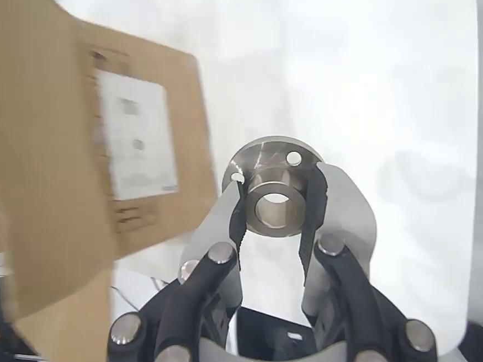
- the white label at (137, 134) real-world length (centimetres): 13.0
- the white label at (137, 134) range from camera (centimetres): 28.3
